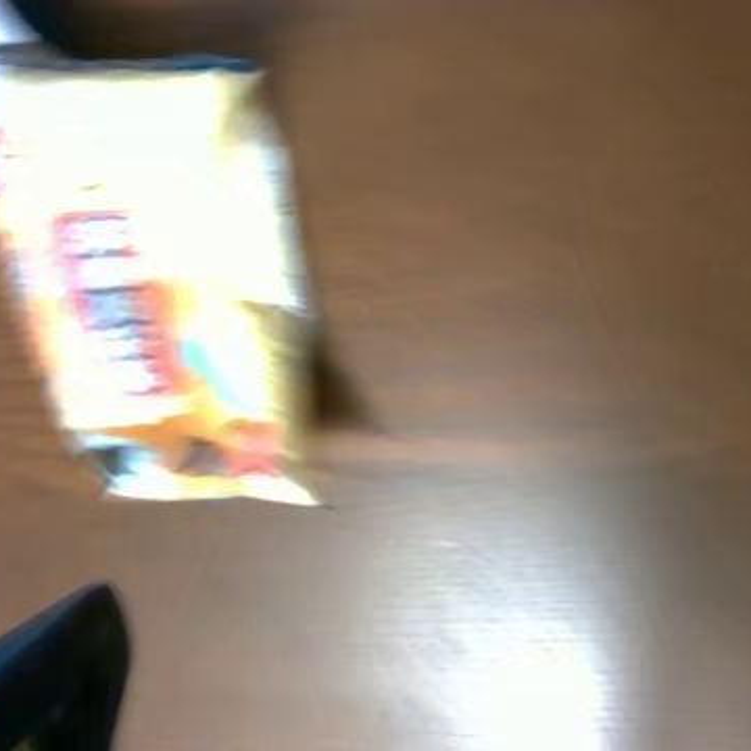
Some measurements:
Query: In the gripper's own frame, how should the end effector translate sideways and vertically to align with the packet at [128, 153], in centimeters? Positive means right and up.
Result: -12.5, 3.9
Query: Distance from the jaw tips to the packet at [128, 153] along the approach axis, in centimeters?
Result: 21.2
